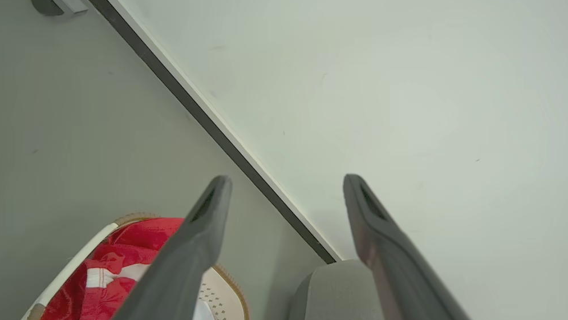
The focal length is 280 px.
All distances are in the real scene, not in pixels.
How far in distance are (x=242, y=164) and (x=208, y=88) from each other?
254 mm

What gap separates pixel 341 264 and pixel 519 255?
24.97 inches

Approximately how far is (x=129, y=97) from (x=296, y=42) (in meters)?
0.418

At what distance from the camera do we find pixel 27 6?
538 millimetres

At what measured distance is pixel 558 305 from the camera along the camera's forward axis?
985 millimetres

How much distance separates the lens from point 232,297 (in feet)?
1.618

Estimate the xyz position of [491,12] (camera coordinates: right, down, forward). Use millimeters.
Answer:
(420, -298, 550)

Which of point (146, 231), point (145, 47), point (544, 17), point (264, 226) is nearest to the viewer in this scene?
point (146, 231)

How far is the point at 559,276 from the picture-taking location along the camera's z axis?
2.977ft

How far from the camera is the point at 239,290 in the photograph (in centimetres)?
48.8

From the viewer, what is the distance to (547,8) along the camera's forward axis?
52.6cm

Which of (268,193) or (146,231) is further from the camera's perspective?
(268,193)

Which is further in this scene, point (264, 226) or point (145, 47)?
point (264, 226)

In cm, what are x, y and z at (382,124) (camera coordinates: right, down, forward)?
(25.8, -9.4, 72.6)

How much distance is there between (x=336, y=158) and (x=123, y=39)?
2.160 feet

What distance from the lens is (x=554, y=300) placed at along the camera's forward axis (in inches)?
38.35

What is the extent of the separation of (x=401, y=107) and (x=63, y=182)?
73.1cm

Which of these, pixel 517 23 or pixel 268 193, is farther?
pixel 268 193

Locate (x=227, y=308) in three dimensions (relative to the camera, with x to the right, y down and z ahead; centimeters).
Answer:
(-10.3, 27.1, 49.9)

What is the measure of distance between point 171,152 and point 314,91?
1.288ft

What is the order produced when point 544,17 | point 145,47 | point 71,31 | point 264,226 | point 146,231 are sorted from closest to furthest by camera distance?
point 146,231 → point 544,17 → point 71,31 → point 145,47 → point 264,226

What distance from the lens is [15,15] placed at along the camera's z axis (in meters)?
0.510

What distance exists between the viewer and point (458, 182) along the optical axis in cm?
78.0
